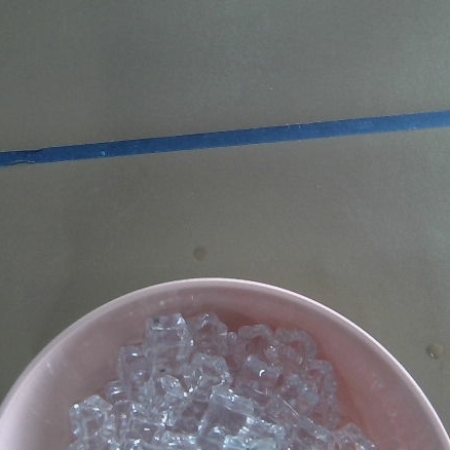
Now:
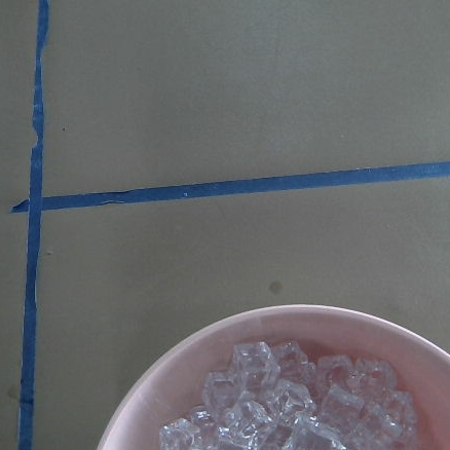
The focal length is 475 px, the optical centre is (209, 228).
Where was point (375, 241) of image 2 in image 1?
[304, 203]
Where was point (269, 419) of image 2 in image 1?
[184, 394]
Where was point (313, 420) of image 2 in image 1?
[230, 393]
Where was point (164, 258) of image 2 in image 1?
[81, 223]
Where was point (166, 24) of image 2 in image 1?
out of view
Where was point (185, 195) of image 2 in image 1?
[102, 154]
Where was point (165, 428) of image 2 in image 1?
[75, 407]
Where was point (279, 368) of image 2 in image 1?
[193, 342]
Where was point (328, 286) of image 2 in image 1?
[254, 250]
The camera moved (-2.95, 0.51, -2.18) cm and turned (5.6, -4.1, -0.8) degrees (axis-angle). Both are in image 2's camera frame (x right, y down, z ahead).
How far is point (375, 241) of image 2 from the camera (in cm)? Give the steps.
In image 1: (304, 203)
Lens distortion: small
With the camera's turn undone = (304, 203) rotated by (-5.6, 4.1, 0.8) degrees = (340, 251)
Disparity in x = 340 − 375 = -35 px
Pixels from centre = 340 − 209 = 131 px
Depth = (focal length × move right − pixels from centre × move ahead) / disparity = (475 × (-2.95) − 131 × (-2.18)) / (-35) = (-1401.25 − (-285.58)) / (-35) = -1115.67 / (-35) = 31.9 cm
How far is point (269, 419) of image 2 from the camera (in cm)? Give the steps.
In image 1: (184, 394)
Lens distortion: small
With the camera's turn undone = (184, 394) rotated by (-5.6, 4.1, 0.8) degrees = (215, 448)
Disparity in x = 215 − 269 = -54 px
Pixels from centre = 215 − 209 = 6 px
Depth = (focal length × move right − pixels from centre × move ahead) / disparity = (475 × (-2.95) − 6 × (-2.18)) / (-54) = (-1401.25 − (-13.08)) / (-54) = -1388.17 / (-54) = 25.7 cm
